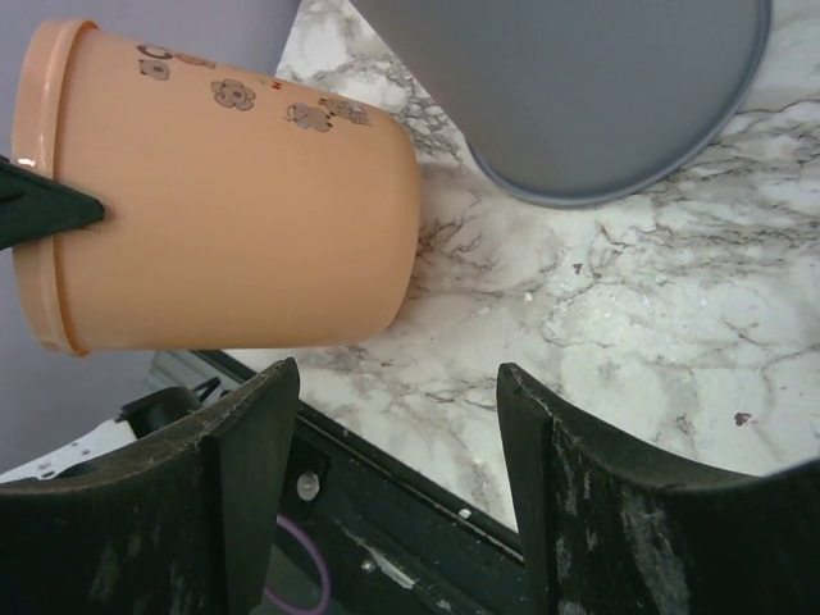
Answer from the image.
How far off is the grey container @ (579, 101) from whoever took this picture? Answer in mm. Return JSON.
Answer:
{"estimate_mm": 304}
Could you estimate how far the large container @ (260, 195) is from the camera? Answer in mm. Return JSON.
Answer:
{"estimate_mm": 317}
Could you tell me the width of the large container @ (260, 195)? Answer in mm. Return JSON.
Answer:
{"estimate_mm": 221}
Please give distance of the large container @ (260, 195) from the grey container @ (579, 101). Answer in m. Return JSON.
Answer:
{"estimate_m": 0.206}
